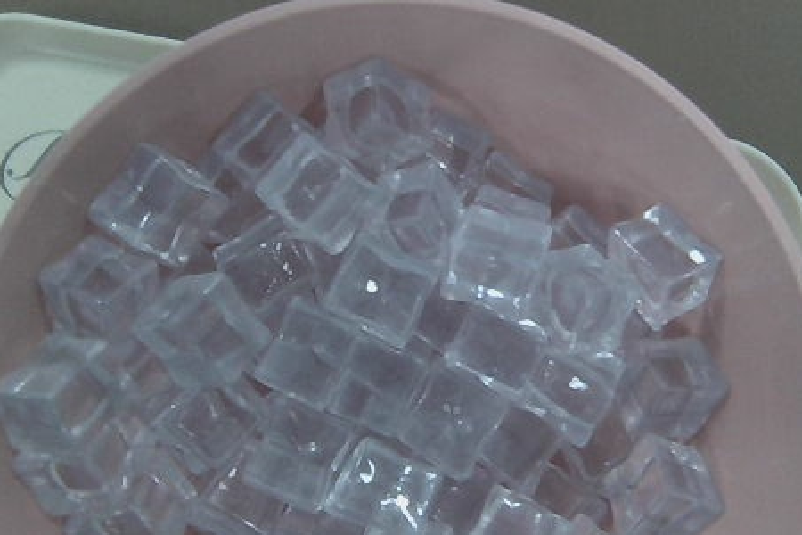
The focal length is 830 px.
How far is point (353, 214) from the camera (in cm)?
22.1
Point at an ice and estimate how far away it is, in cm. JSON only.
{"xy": [674, 264], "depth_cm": 22.2}
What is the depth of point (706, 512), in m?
0.222
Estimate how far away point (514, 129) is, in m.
0.242
